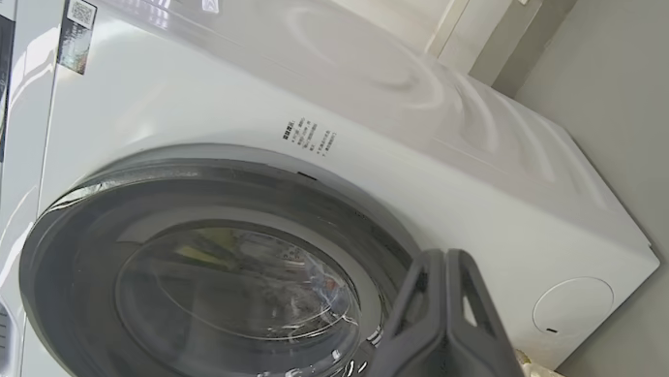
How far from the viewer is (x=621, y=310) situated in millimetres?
560

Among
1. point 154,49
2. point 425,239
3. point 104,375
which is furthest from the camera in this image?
point 104,375

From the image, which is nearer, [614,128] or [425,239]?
[425,239]

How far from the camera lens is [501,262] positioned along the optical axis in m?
0.51

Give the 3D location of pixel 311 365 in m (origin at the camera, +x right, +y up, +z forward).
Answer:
(-0.029, -0.241, 0.663)

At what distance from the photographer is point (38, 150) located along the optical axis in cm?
49.8

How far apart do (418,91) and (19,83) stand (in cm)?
38.6

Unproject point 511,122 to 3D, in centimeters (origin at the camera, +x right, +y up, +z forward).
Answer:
(24.8, 9.3, 63.5)

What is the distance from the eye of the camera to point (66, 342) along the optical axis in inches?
23.65

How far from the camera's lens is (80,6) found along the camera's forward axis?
419mm

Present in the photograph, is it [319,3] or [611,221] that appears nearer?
[611,221]

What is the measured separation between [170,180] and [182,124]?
0.171ft

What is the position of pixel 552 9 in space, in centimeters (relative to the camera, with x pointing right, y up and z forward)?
(49.0, 40.9, 100.2)

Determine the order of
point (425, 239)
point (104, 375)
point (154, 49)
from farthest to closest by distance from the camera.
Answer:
1. point (104, 375)
2. point (425, 239)
3. point (154, 49)

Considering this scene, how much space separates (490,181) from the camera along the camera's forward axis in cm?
46.1

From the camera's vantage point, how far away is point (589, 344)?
0.59m

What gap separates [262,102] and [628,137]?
0.56 meters

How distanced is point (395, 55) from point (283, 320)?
1.335ft

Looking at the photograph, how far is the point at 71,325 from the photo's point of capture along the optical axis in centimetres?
58.9

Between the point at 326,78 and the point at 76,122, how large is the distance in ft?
0.75

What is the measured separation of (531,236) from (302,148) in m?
0.26

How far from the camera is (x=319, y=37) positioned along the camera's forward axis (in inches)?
22.15

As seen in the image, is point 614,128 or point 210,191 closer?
point 210,191
